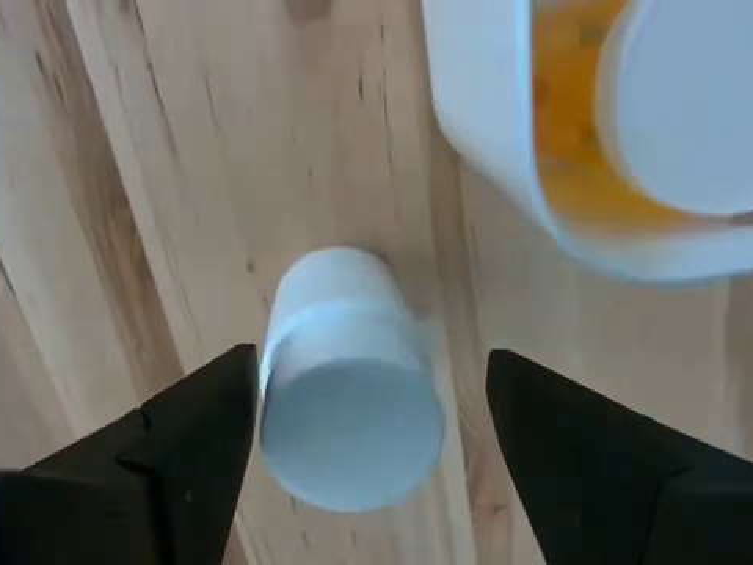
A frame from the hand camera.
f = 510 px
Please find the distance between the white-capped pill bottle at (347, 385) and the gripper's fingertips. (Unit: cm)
It's 1.8cm.

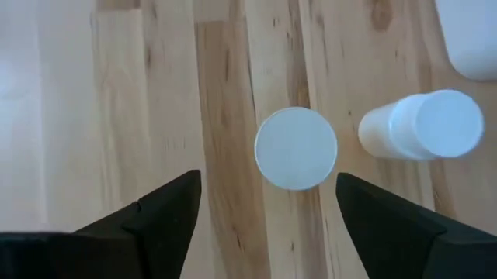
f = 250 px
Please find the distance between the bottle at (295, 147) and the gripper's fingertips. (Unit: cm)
It's 3.2cm.

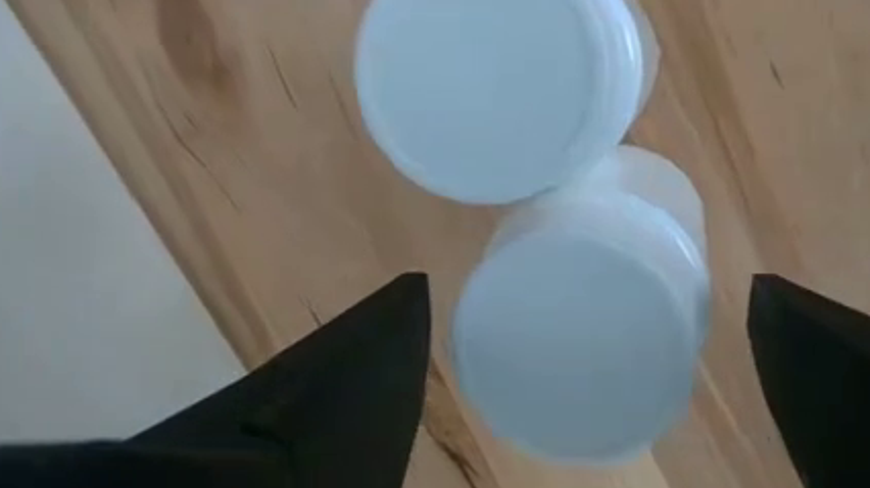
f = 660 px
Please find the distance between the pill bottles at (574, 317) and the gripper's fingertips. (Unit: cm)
It's 1.9cm.

